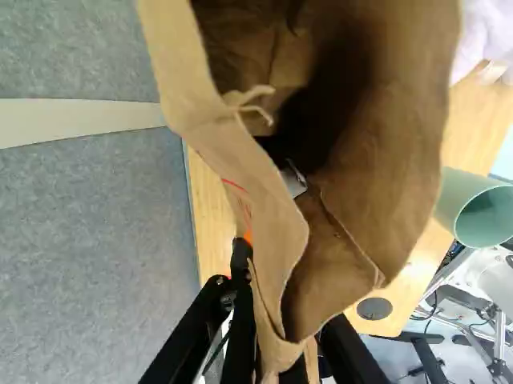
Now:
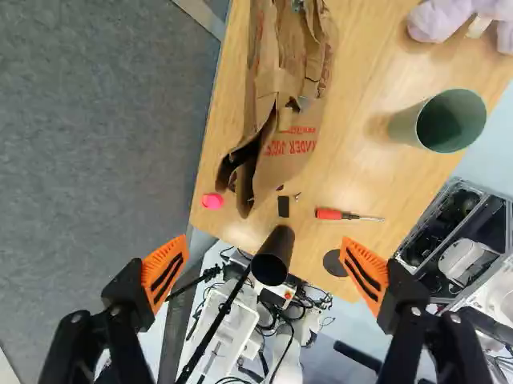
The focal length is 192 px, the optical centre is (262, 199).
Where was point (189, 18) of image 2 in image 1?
[139, 131]
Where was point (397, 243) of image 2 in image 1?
[429, 279]
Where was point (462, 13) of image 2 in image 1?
[472, 62]
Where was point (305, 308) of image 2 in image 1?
hidden
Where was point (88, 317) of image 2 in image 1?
on the gripper
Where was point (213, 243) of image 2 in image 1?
hidden
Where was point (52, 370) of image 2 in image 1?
on the gripper
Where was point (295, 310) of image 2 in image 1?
hidden
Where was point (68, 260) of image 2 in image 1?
out of view
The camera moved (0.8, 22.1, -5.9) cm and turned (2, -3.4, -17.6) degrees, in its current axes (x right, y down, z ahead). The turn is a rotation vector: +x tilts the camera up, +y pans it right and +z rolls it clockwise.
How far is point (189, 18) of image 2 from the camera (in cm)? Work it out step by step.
In image 1: (139, 131)
Lens distortion: small
Corrected for the turn = (139, 131) rotated by (-2, 3.4, 17.6) degrees = (180, 110)
Parallax in y = 110 - 18 = 92 px
Pixels from centre = 110 - 199 = -89 px
Depth = (focal length * move down - pixels from centre * move ahead) / parallax = (192 * 22.1 - (-89) * (-5.9)) / 92 = (4243.2 - 525.1) / 92 = 3718.1 / 92 = 40.4 cm
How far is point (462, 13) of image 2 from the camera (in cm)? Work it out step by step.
In image 1: (472, 62)
Lens distortion: too large to triangulate
Depth: about 28.2 cm
